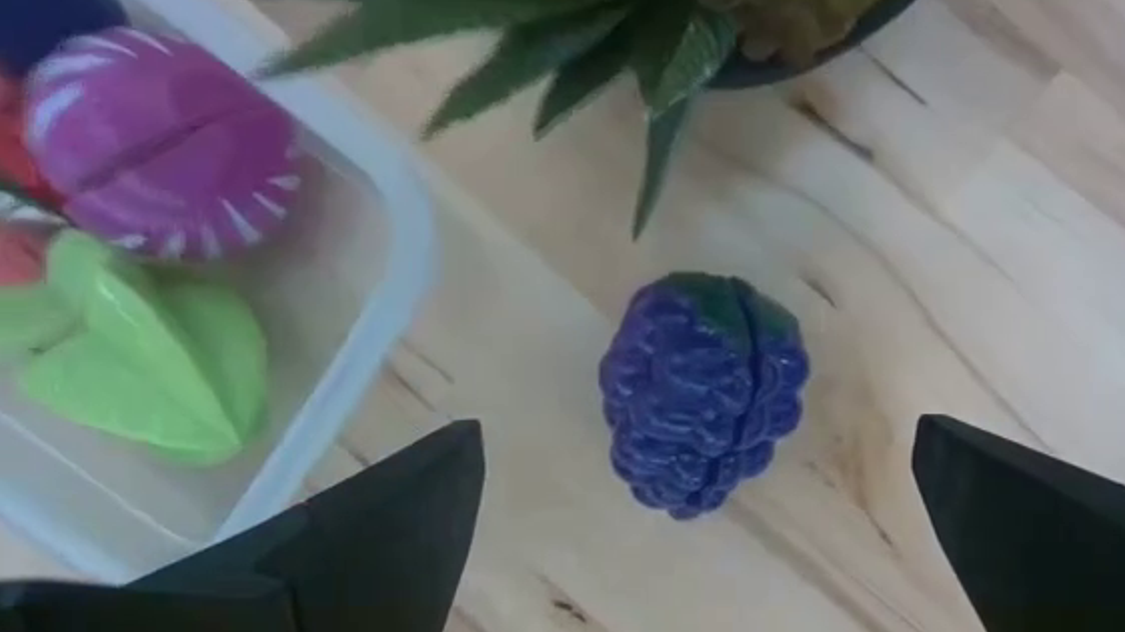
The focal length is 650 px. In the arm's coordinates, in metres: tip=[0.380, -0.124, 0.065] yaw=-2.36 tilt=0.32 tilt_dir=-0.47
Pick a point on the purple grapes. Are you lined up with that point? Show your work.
Purple grapes: at (701, 391)
Spot straight below the gripper: (703, 408)
Error right in the image: about -0.001 m
Error up in the image: about 0.004 m
Image right, in the arm's axes = (cos(yaw), sin(yaw)) = (cos(-2.36), sin(-2.36)) = (-0.710, -0.704)
Image up, in the arm's axes = (-sin(yaw), cos(yaw)) = (0.704, -0.710)
Move = error right * image right + error up * image up = -0.001 * (-0.710, -0.704) + 0.004 * (0.704, -0.710) = (0.004, -0.002) m
Target = tip + move = (0.380, -0.124) + (0.004, -0.002) = (0.384, -0.126) m
Length of the move = sqrt(0.004^2 + (-0.002)^2) = 0.004 m
Lined up (within 0.02 m)? 0.004 < 0.02, so yes
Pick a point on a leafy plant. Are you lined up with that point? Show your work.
Leafy plant: at (595, 25)
Spot straight below the gripper: (703, 408)
Error right in the image: about -0.019 m
Error up in the image: about 0.069 m
Image right, in the arm's axes = (cos(yaw), sin(yaw)) = (cos(-2.36), sin(-2.36)) = (-0.710, -0.704)
Image up, in the arm's axes = (-sin(yaw), cos(yaw)) = (0.704, -0.710)
Move = error right * image right + error up * image up = -0.019 * (-0.710, -0.704) + 0.069 * (0.704, -0.710) = (0.062, -0.036) m
Target = tip + move = (0.380, -0.124) + (0.062, -0.036) = (0.442, -0.160) m
Length of the move = sqrt(0.062^2 + (-0.036)^2) = 0.072 m
Lined up (within 0.02 m)? 0.072 >= 0.02, so no
